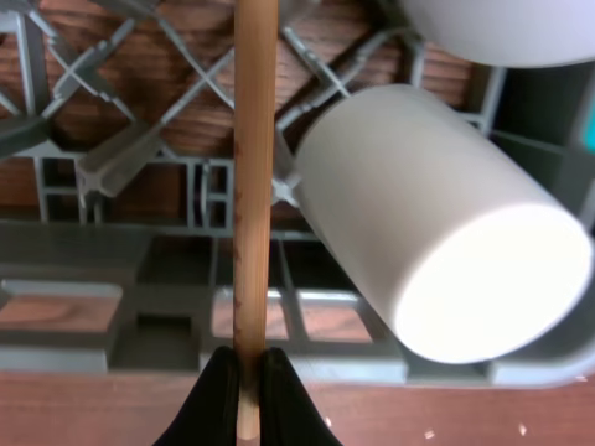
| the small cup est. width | 6 centimetres |
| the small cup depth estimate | 10 centimetres |
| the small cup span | 10 centimetres |
